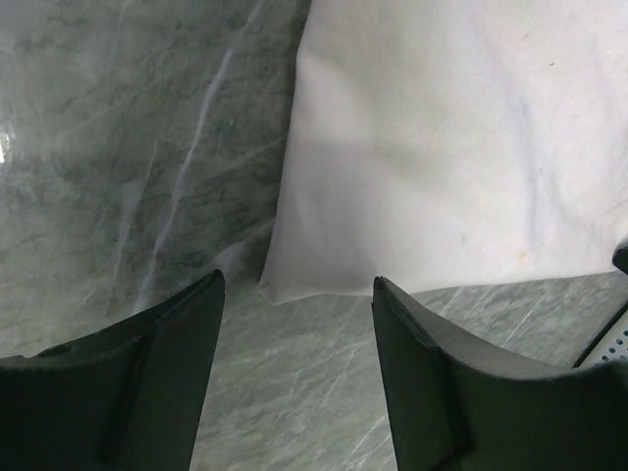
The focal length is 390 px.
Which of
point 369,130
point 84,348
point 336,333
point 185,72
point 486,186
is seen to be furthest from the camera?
point 336,333

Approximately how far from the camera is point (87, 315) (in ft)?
0.444

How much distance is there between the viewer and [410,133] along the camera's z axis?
0.137 m

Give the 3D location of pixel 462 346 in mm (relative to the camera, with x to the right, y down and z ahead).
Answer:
(32, 23, 81)

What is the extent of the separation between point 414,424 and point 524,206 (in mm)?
127

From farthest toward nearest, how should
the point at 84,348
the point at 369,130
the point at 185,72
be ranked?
the point at 369,130
the point at 185,72
the point at 84,348

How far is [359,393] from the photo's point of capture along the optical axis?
0.246 metres

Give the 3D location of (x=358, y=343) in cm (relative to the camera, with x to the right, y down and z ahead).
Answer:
(2.6, 6.0, 21.8)

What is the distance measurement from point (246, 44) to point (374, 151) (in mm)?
55

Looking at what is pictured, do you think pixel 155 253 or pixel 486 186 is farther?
pixel 486 186

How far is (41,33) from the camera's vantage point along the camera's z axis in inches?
3.66

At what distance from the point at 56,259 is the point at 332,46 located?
0.110m

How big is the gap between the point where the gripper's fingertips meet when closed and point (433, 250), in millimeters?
61

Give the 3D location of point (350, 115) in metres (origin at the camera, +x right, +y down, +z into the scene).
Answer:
(0.013, -0.041, 0.129)

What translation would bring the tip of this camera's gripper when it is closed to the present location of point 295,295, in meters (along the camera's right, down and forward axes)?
(-0.001, 0.006, 0.005)

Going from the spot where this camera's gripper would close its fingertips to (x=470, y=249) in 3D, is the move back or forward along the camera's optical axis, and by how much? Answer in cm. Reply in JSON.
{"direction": "forward", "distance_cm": 2.5}

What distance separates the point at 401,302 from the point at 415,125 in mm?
64

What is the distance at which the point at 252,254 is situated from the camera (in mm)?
154

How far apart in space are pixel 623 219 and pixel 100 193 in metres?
0.280

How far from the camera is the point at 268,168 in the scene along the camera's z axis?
138 millimetres

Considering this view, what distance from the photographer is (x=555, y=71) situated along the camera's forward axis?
15.5 centimetres

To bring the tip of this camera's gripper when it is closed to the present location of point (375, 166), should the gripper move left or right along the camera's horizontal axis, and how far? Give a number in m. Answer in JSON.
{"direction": "right", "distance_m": 0.029}

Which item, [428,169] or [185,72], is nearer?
[185,72]

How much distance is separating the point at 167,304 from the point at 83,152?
5.0cm

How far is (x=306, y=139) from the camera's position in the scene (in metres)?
0.130

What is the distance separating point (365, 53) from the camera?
0.395ft
